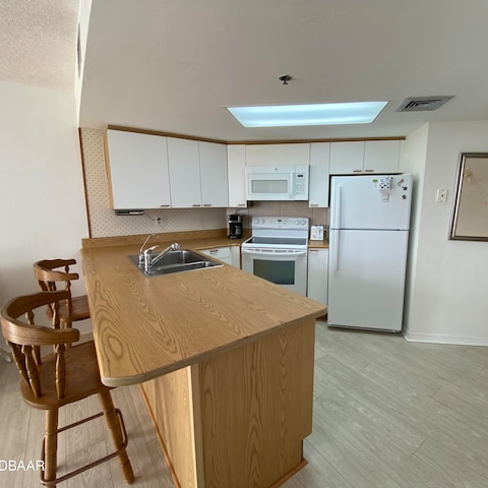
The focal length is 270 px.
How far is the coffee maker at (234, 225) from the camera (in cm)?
354.5
